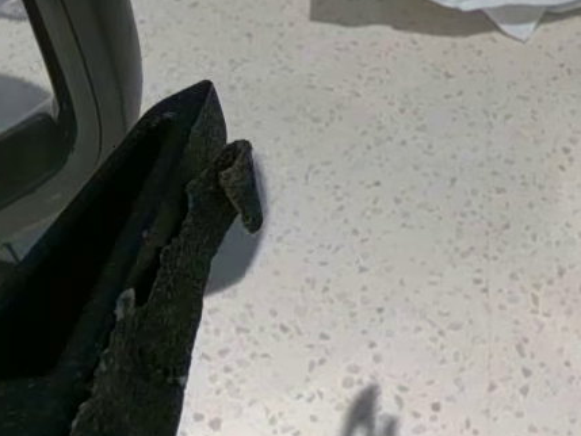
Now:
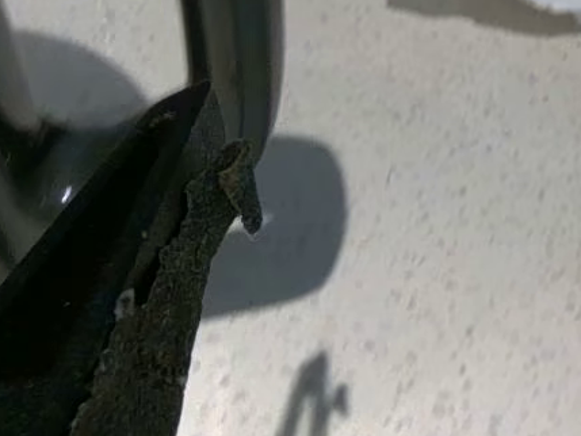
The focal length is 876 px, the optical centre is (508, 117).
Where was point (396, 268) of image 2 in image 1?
[312, 258]
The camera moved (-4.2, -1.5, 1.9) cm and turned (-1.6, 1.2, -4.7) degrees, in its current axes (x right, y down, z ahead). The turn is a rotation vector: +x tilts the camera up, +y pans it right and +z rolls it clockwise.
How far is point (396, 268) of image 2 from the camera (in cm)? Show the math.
Match in image 1: (312, 258)
Lens distortion: small
Corrected for the turn = (312, 258) rotated by (1.6, -1.2, 4.7) degrees = (284, 216)
Shift in x = 284 - 396 = -112 px
Pixels from centre = 284 - 508 = -224 px
Depth = (focal length · move right - pixels from centre · move ahead) / shift = (876 · (-4.2) - (-224) · 1.9) / (-112) = (-3679.2 - (-425.6)) / (-112) = -3253.6 / (-112) = 29.1 cm
